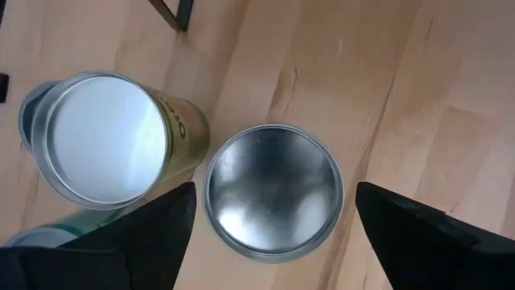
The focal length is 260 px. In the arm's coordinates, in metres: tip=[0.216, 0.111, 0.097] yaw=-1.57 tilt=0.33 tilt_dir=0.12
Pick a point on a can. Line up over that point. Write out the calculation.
Can: at (115, 136)
Going straight down, the gripper lands at: (278, 179)
Error right in the picture ≈ -0.081 m
Error up in the picture ≈ 0.023 m
Picture right, in the arm's axes = (cos(yaw), sin(yaw)) = (cos(-1.57), sin(-1.57)) = (0.001, -1.000)
Picture up, in the arm's axes = (-sin(yaw), cos(yaw)) = (1.000, 0.001)
Move = error right × picture right + error up × picture up = -0.081 × (0.001, -1.000) + 0.023 × (1.000, 0.001) = (0.023, 0.081) m
Goal = tip + move = (0.216, 0.111) + (0.023, 0.081) = (0.239, 0.192) m
Distance to move = √(0.023² + 0.081²) = 0.084 m
Lined up to begin with (within 0.02 m)? 0.084 ≥ 0.02, so no
